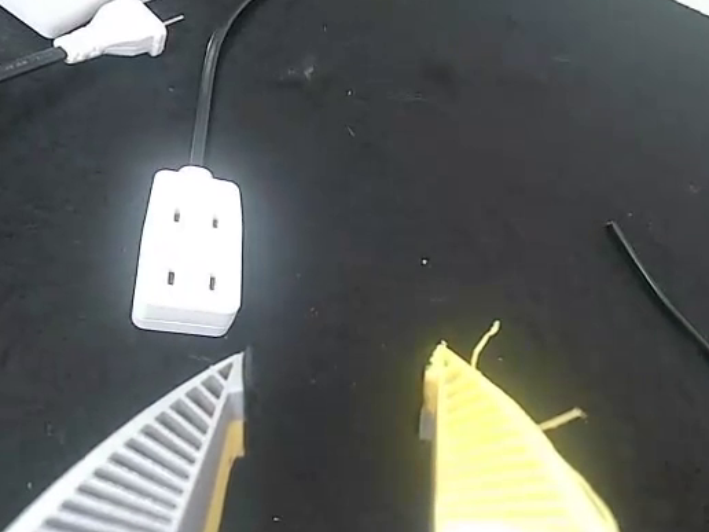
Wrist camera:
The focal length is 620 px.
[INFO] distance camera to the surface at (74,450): 0.167 metres
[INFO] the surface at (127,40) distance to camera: 0.221 metres
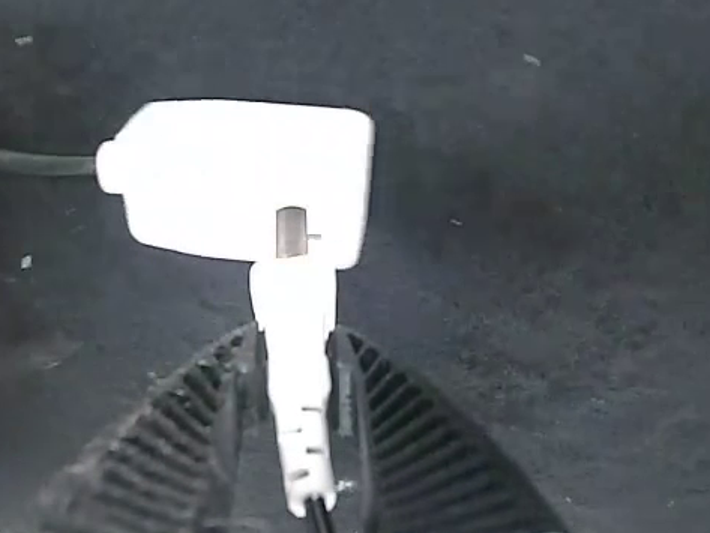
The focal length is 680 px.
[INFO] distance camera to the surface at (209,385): 0.112 metres
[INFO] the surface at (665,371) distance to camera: 0.180 metres
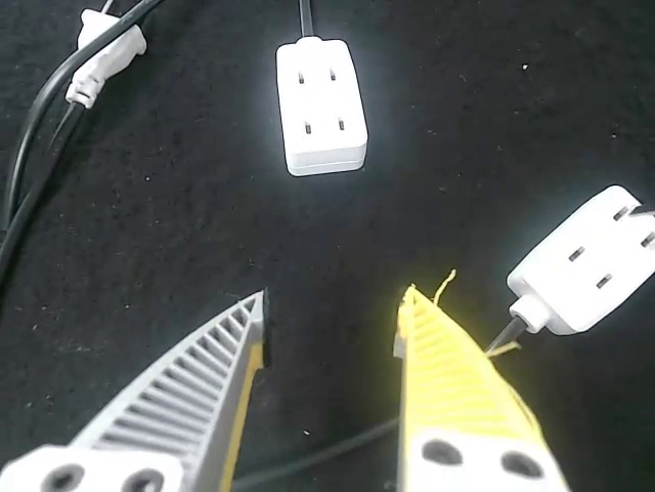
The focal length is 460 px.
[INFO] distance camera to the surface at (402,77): 0.199 metres
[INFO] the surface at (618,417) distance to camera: 0.156 metres
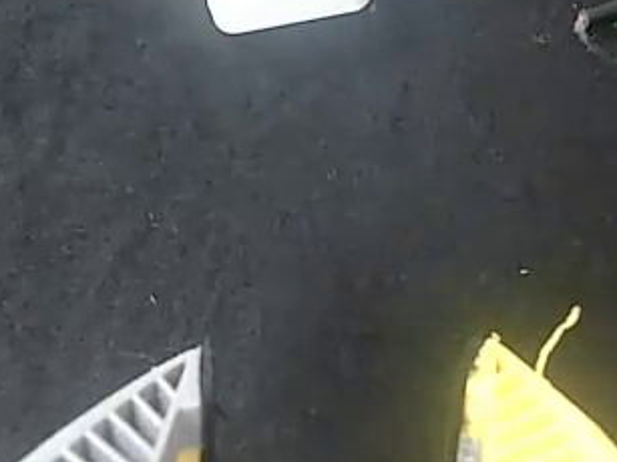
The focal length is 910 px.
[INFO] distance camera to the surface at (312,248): 0.162 metres
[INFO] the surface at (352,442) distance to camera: 0.155 metres
